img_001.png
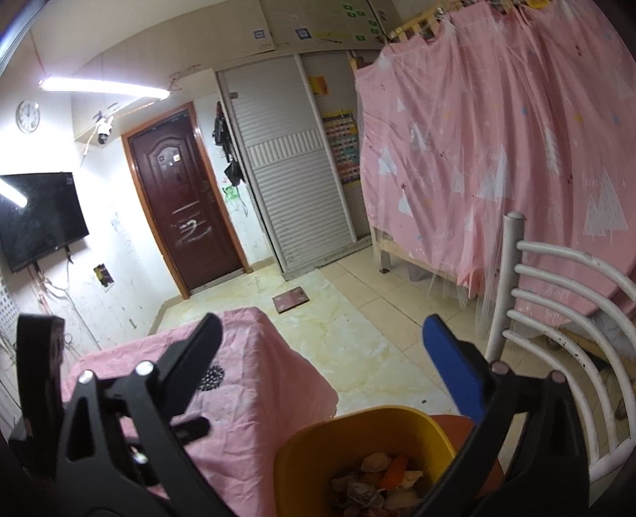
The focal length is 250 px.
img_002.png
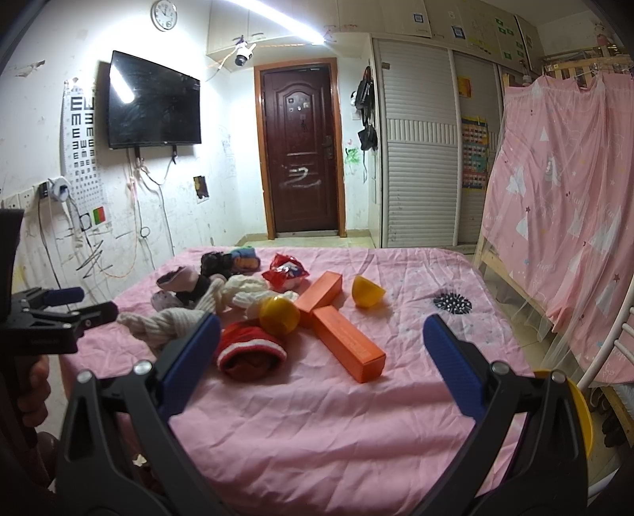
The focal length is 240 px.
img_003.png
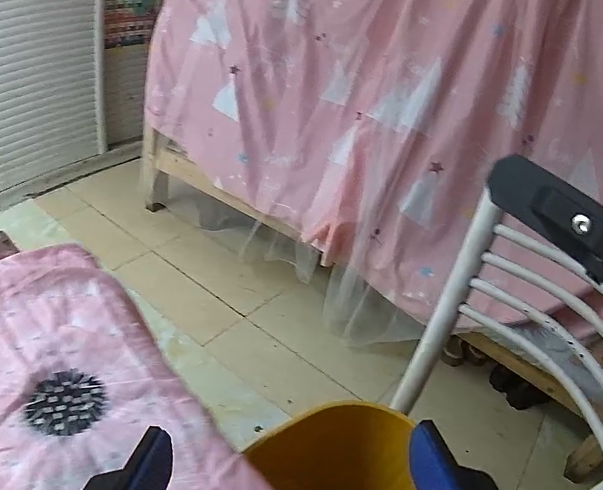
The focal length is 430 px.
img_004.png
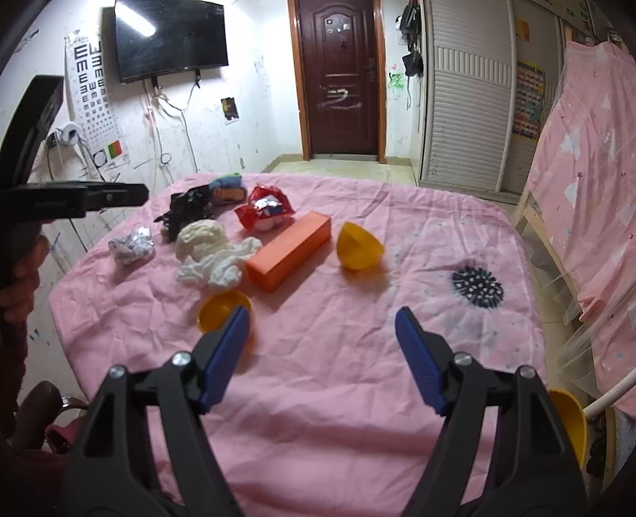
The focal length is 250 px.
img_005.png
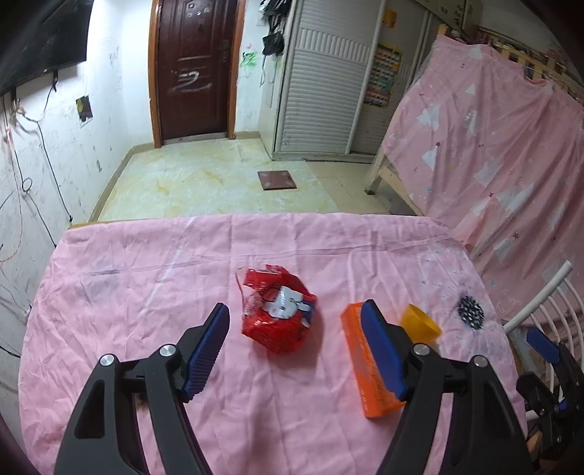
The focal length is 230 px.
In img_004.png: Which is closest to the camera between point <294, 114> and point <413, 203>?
point <413, 203>
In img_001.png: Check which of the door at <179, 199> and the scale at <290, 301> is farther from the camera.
door
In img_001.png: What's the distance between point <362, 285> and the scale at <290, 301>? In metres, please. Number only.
0.57
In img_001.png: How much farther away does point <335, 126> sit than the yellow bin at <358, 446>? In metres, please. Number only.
1.75
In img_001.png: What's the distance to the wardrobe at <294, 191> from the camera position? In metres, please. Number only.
2.04
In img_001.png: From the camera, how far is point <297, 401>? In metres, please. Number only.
0.34
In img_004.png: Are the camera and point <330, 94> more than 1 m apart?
Yes.
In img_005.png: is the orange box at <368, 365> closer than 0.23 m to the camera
Yes.
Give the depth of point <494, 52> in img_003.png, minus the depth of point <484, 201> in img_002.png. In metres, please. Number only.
-1.05
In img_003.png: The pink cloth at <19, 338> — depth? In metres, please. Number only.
0.24
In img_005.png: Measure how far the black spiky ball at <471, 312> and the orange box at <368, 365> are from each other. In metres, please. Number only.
0.18
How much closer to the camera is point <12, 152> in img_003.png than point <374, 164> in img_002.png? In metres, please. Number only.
0.40
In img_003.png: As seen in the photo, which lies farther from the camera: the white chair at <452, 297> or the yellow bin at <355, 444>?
white chair
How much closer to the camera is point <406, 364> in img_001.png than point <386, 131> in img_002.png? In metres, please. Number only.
0.76
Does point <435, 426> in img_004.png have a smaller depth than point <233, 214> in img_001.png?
Yes.
